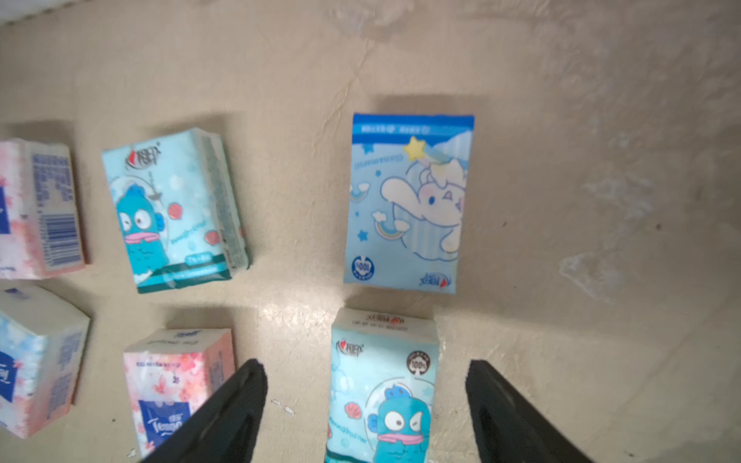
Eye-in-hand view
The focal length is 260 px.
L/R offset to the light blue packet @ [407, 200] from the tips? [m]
Right by 0.017 metres
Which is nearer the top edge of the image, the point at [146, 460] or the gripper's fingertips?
The gripper's fingertips
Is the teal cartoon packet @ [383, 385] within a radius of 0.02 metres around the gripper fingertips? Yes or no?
No
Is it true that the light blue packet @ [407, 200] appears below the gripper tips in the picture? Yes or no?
No
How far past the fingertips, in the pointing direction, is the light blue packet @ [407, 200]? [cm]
4.5 centimetres
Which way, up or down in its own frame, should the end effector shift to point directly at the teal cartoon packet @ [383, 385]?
Down
